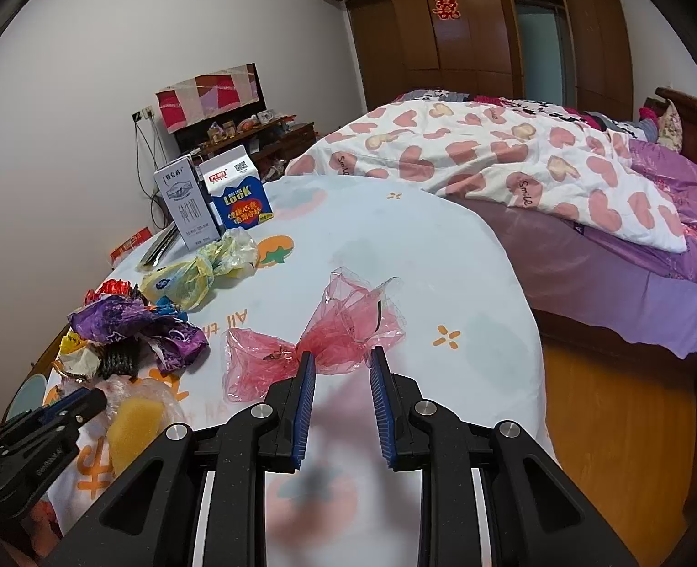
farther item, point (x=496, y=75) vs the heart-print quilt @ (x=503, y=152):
Point (x=496, y=75).
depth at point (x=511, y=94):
2.1 m.
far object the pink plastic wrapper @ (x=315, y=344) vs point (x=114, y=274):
Point (x=114, y=274).
